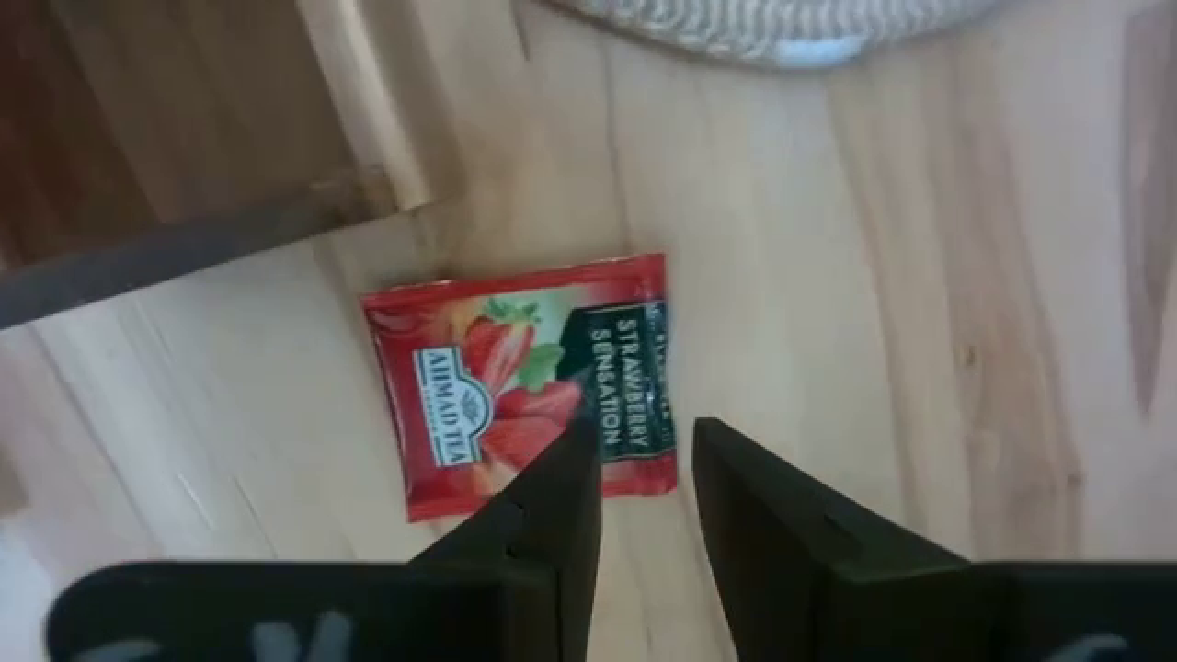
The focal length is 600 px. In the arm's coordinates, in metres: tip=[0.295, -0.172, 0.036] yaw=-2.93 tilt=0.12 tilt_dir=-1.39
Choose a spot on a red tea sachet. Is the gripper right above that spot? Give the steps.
Red tea sachet: pixel (521, 355)
Where the gripper would land: (631, 367)
Gap right in the picture ≈ -0.027 m
Gap up in the picture ≈ 0.004 m
Picture right, in the arm's axes = (cos(yaw), sin(yaw)) = (cos(-2.93), sin(-2.93)) = (-0.978, -0.210)
Picture up, in the arm's axes = (-sin(yaw), cos(yaw)) = (0.210, -0.978)
Move = gap right × picture right + gap up × picture up = -0.027 × (-0.978, -0.210) + 0.004 × (0.210, -0.978) = (0.027, 0.002) m
Target = tip + move = (0.295, -0.172) + (0.027, 0.002) = (0.322, -0.170) m
Length of the move = √(0.027² + 0.002²) = 0.027 m
Lined up (within 0.02 m)? 0.027 ≥ 0.02, so no
